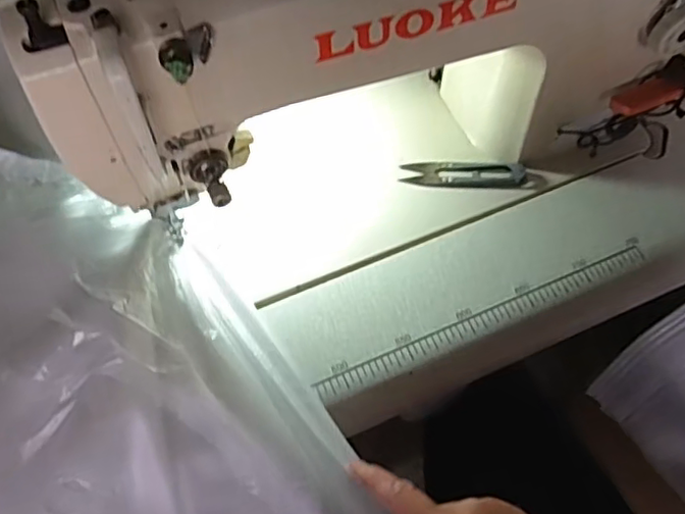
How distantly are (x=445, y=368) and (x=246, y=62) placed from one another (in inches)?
10.13

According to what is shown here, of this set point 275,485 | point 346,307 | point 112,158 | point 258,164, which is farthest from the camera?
point 258,164

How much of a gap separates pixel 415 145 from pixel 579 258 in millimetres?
167

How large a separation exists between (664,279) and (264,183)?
333 millimetres

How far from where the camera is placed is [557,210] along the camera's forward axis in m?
0.521

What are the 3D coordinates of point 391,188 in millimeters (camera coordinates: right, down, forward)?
(42, -58, 533)

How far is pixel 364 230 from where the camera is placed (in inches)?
20.20

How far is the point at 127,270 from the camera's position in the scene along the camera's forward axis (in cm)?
44.6

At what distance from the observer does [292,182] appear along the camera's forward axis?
544 millimetres

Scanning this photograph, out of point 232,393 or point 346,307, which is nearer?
point 232,393

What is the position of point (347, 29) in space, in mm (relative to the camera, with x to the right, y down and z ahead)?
(3, -126, 348)

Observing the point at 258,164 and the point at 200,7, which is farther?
the point at 258,164

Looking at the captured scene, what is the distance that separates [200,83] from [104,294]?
0.163m

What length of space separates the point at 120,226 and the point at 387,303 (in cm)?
21.7

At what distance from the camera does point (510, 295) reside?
0.481m

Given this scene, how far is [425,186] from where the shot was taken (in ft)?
1.732

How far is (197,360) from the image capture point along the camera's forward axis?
432mm

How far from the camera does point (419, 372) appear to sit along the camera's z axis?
0.457m

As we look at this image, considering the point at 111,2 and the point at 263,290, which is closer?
the point at 111,2

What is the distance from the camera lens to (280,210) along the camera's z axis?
0.528 m

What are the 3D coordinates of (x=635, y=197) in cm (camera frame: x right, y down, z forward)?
(24.6, -5.0, 52.8)

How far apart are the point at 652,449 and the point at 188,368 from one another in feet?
2.047

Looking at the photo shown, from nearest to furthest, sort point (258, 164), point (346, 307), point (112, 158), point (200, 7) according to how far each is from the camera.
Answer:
point (200, 7)
point (112, 158)
point (346, 307)
point (258, 164)
